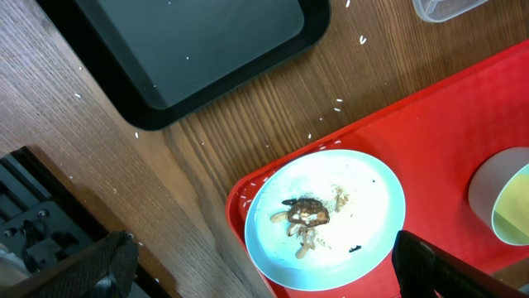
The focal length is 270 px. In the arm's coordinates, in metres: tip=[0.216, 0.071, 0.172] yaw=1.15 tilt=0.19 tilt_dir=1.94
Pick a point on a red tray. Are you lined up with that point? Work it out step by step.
Red tray: at (436, 133)
Where the gripper would land: (240, 124)
Error right in the picture ≈ 0.221 m
Error up in the picture ≈ -0.015 m
Picture right, in the arm's axes = (cos(yaw), sin(yaw)) = (cos(1.15), sin(1.15)) = (0.408, 0.913)
Picture up, in the arm's axes = (-sin(yaw), cos(yaw)) = (-0.913, 0.408)
Move = error right * picture right + error up * picture up = 0.221 * (0.408, 0.913) + (-0.015) * (-0.913, 0.408) = (0.104, 0.196) m
Target = tip + move = (0.216, 0.071) + (0.104, 0.196) = (0.320, 0.267) m
Distance to move = sqrt(0.104^2 + 0.196^2) = 0.222 m
Lined up (within 0.02 m)? 0.222 >= 0.02, so no
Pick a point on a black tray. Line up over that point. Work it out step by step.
Black tray: at (150, 112)
Where the gripper would land: (240, 124)
Error right in the picture ≈ -0.083 m
Error up in the picture ≈ 0.016 m
Picture right, in the arm's axes = (cos(yaw), sin(yaw)) = (cos(1.15), sin(1.15)) = (0.408, 0.913)
Picture up, in the arm's axes = (-sin(yaw), cos(yaw)) = (-0.913, 0.408)
Move = error right * picture right + error up * picture up = -0.083 * (0.408, 0.913) + 0.016 * (-0.913, 0.408) = (-0.048, -0.069) m
Target = tip + move = (0.216, 0.071) + (-0.048, -0.069) = (0.168, 0.002) m
Distance to move = sqrt((-0.048)^2 + (-0.069)^2) = 0.084 m
Lined up before the move (within 0.02 m)? 0.084 >= 0.02, so no
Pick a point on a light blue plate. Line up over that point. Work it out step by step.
Light blue plate: at (345, 168)
Where the gripper would land: (240, 124)
Error right in the picture ≈ 0.114 m
Error up in the picture ≈ -0.050 m
Picture right, in the arm's axes = (cos(yaw), sin(yaw)) = (cos(1.15), sin(1.15)) = (0.408, 0.913)
Picture up, in the arm's axes = (-sin(yaw), cos(yaw)) = (-0.913, 0.408)
Move = error right * picture right + error up * picture up = 0.114 * (0.408, 0.913) + (-0.050) * (-0.913, 0.408) = (0.092, 0.084) m
Target = tip + move = (0.216, 0.071) + (0.092, 0.084) = (0.308, 0.155) m
Distance to move = sqrt(0.092^2 + 0.084^2) = 0.125 m
Lined up before the move (within 0.02 m)? 0.125 >= 0.02, so no
